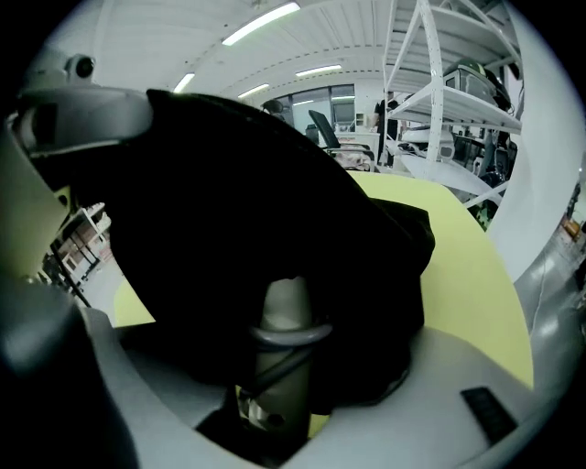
The distance between the camera and the spot at [410, 164] comes out to 0.653 m.
The spot at [401, 157] is at a depth of 0.802 m.
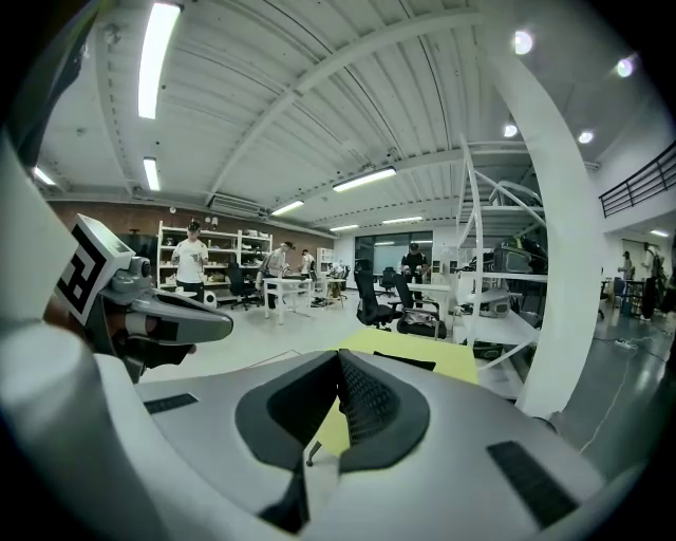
The distance between the camera and the spot at [341, 142] comes out to 2.012 m.
The spot at [485, 262] is at a depth of 1.470 m.
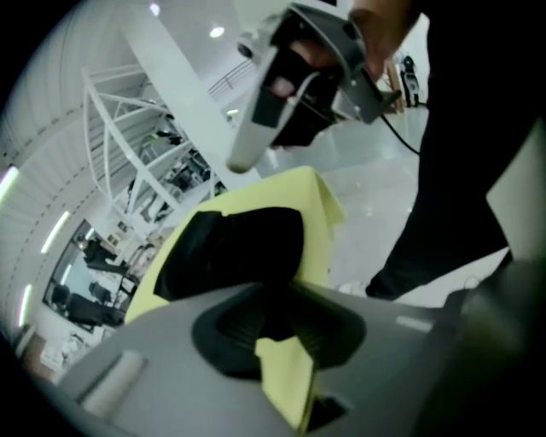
The distance between the camera and the spot at [219, 202] comes out to 0.458 m.
The spot at [179, 218] is at a depth of 0.865 m.
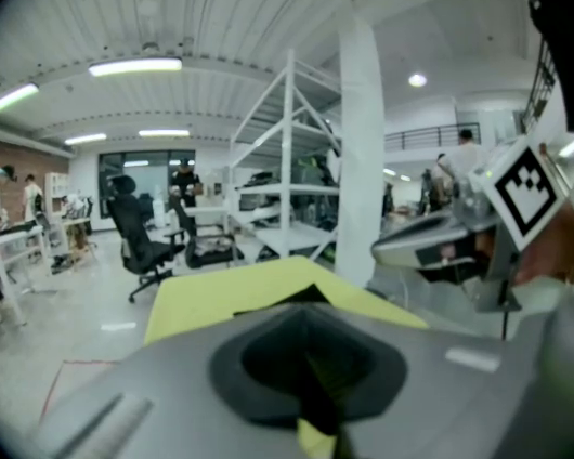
The distance between the camera and the desk seen at [224, 299] comes out to 0.472 m.
The spot at [246, 202] is at a depth of 5.170 m.
